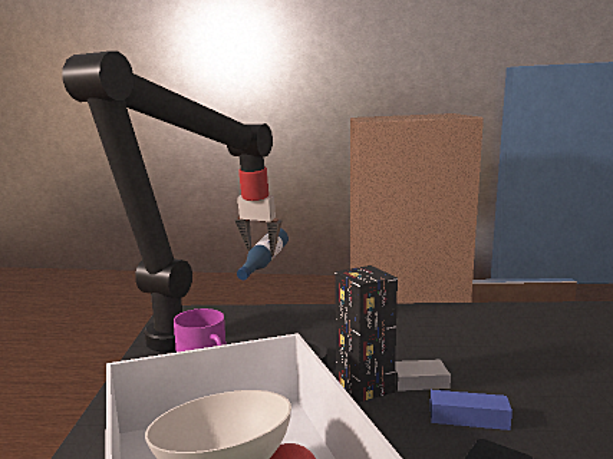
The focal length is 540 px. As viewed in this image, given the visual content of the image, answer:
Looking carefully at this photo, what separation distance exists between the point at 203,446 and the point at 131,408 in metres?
0.175

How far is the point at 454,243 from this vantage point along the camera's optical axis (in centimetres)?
221.8

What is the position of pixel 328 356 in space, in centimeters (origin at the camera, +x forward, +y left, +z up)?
(105.2, -4.0, -24.7)

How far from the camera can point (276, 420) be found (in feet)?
2.231

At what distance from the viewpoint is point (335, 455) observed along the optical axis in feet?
2.446

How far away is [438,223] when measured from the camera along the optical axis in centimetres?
219.9

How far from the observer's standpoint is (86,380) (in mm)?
2425

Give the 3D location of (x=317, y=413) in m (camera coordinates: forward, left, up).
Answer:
(0.799, -0.016, -0.274)

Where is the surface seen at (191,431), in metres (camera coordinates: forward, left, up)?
(0.694, 0.151, -0.265)

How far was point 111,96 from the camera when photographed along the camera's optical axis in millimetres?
865

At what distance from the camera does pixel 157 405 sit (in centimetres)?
81.0

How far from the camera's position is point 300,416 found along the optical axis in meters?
0.846

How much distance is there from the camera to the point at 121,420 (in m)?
0.795
